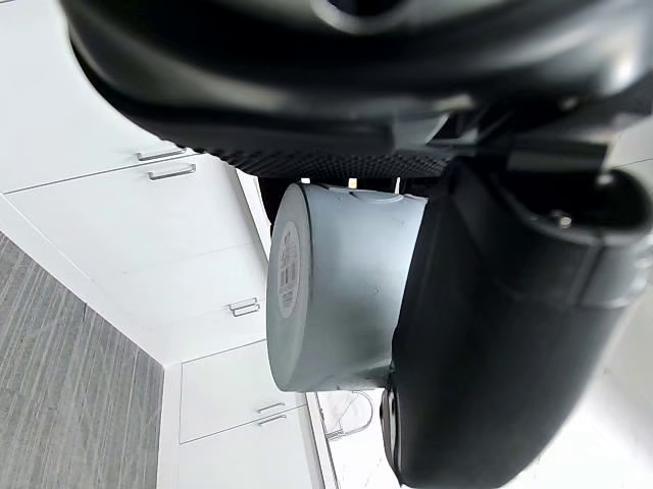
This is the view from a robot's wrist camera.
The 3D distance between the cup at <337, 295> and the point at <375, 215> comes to 28 millimetres.
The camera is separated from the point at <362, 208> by 94 millimetres.
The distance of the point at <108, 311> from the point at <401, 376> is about 1574 millimetres.
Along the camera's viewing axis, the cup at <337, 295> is 86 millimetres out.
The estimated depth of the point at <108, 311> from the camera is 1276 millimetres.
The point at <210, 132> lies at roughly 56 millimetres from the camera.
